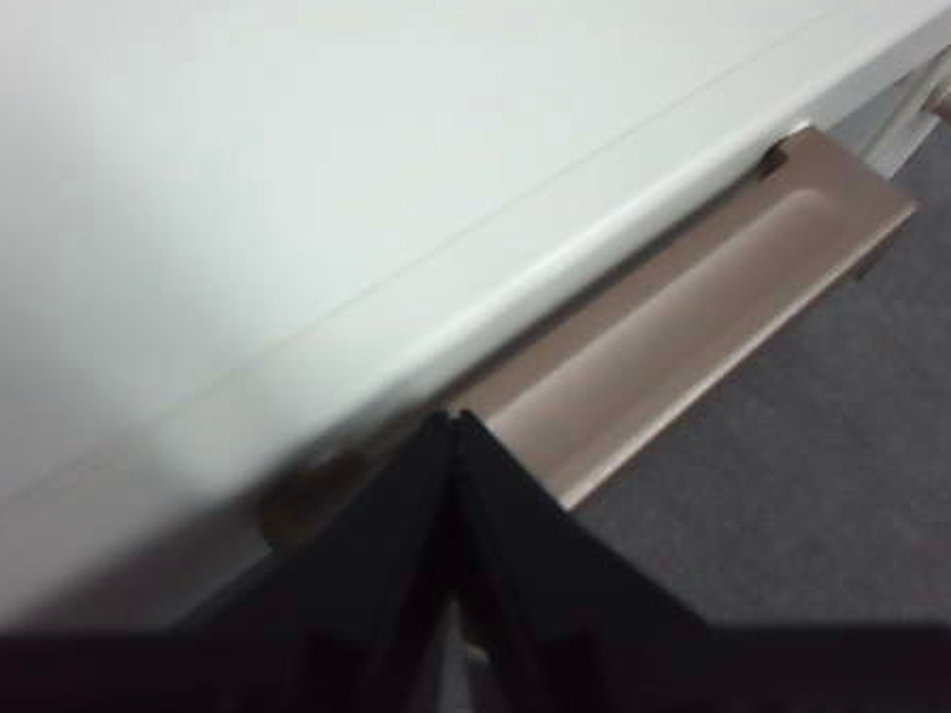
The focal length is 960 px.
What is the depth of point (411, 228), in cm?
14.9
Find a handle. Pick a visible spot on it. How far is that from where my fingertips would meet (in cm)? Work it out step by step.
Where the fingertips would meet: at (457, 482), depth ~ 12.3 cm
Handle: at (711, 299), depth ~ 16.7 cm
Ahead = object depth - fingertip depth = 16.7 - 12.3 = 4.4 cm
Right of the fingertips ~ 4.4 cm
Down from the fingertips ~ -2.1 cm
Straight-line distance = sqrt(ahead**2 + right**2 + down**2) = sqrt(4.4**2 + 4.4**2 + (-2.1)**2) = 6.6 cm
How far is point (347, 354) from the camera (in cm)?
13.4
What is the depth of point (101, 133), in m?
0.150
